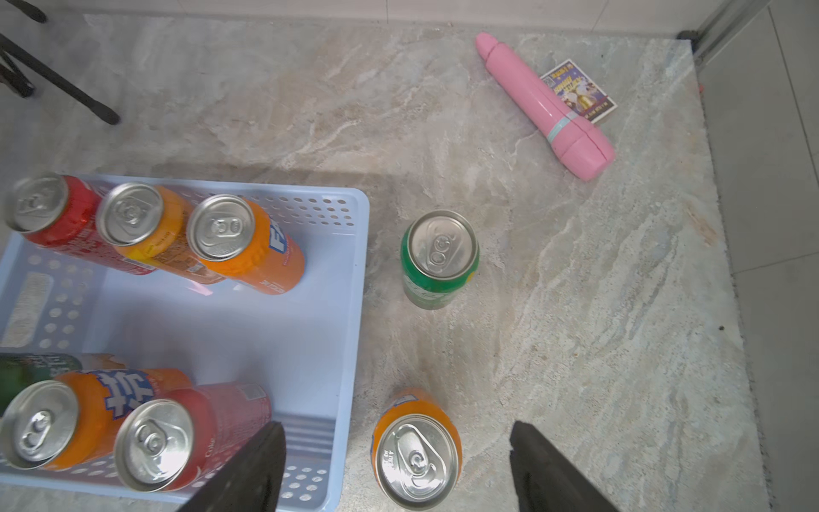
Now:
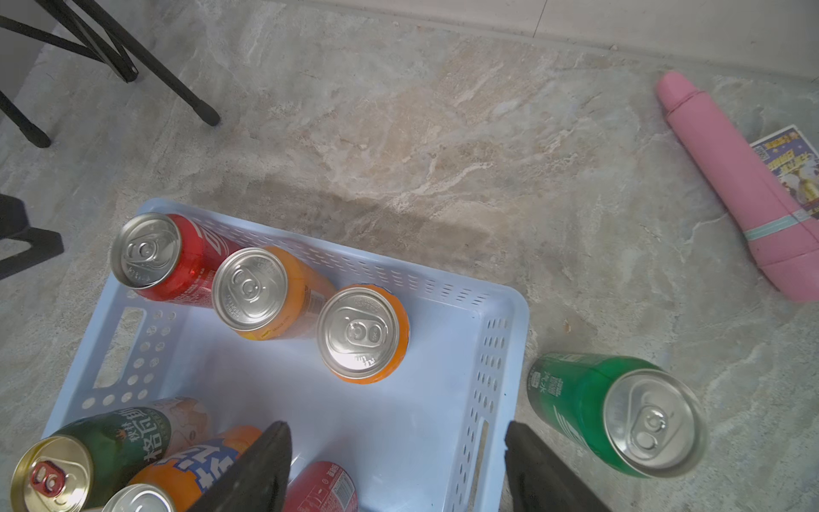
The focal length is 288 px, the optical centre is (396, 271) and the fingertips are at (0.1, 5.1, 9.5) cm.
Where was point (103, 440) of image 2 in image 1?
[7, 364]
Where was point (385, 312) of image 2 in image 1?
[243, 210]
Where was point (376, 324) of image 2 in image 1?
[235, 219]
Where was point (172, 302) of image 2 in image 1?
[69, 250]
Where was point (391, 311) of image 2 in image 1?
[248, 209]
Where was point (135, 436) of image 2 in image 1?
[41, 364]
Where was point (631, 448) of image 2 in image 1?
[429, 265]
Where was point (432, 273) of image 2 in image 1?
[293, 190]
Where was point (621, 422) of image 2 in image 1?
[422, 250]
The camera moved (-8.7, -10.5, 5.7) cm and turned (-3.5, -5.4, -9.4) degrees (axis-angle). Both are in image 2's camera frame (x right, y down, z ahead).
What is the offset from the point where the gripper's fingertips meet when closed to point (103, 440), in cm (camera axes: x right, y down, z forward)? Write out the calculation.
Same point in image 1: (7, 364)
Lens distortion: small
Corrected for the turn = (7, 364) rotated by (3.5, 5.4, 9.4) degrees = (71, 281)
Disparity in y = 281 − 440 = -159 px
Pixels from centre = 281 − 271 = 10 px
Depth = (focal length × move down − pixels from centre × move ahead) ÷ disparity = (288 × (-10.5) − 10 × 5.7) ÷ (-159) = (-3024 − 57) ÷ (-159) = -3081 ÷ (-159) = 19.4 cm
Right of the camera ≈ -19.9 cm
Down from the camera ≈ 10.6 cm
From the fingertips = (right, down, depth) − fingertips = (-19.9, 10.6, 19.4) − (0.1, 5.1, 9.5) = (-20.0, 5.5, 9.9) cm
Between the fingers? no
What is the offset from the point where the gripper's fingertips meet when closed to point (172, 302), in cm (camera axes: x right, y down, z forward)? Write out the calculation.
Same point in image 1: (69, 250)
Lens distortion: small
Corrected for the turn = (69, 250) rotated by (3.5, 5.4, 9.4) degrees = (130, 188)
Disparity in y = 188 − 302 = -114 px
Pixels from centre = 188 − 271 = -83 px
Depth = (focal length × move down − pixels from centre × move ahead) ÷ disparity = (288 × (-10.5) − (-83) × 5.7) ÷ (-114) = (-3024 − (-473.1)) ÷ (-114) = -2550.9 ÷ (-114) = 22.4 cm
Right of the camera ≈ -17.4 cm
Down from the camera ≈ 2.2 cm
From the fingertips = (right, down, depth) − fingertips = (-17.4, 2.2, 22.4) − (0.1, 5.1, 9.5) = (-17.5, -2.9, 12.9) cm
Between the fingers? no
